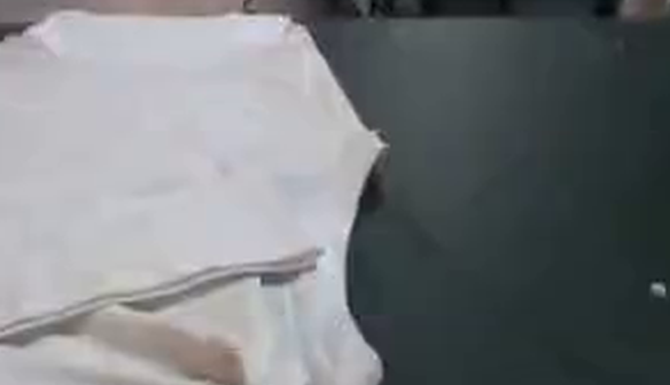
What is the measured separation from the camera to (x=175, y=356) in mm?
235

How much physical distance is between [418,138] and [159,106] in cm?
14.4

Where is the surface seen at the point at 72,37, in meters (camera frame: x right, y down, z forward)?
(-0.190, -0.112, 0.524)

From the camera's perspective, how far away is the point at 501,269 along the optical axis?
303 millimetres

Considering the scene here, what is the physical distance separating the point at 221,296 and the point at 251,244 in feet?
0.117

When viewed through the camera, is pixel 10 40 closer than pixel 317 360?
No

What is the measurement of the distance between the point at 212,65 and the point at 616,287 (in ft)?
0.939

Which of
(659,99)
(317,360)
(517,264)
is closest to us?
(317,360)

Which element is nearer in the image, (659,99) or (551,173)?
(551,173)

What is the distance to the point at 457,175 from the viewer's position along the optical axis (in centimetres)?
37.0

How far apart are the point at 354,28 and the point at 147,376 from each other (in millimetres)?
387

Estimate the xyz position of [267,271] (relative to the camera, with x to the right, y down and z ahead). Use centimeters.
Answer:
(-2.5, 2.9, 27.1)

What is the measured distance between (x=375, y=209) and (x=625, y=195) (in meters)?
0.111

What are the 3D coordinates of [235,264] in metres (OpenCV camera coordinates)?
(-0.037, 0.026, 0.270)

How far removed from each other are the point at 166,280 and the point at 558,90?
0.951 ft

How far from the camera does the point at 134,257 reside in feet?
0.911

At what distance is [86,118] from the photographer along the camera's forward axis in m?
0.404

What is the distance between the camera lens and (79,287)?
10.25 inches

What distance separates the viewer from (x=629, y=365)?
25.8 centimetres

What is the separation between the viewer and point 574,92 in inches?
18.10

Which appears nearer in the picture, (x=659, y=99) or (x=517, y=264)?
(x=517, y=264)

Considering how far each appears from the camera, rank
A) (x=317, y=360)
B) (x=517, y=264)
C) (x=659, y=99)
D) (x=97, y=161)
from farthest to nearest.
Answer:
(x=659, y=99) → (x=97, y=161) → (x=517, y=264) → (x=317, y=360)

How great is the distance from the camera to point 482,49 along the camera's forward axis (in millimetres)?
524
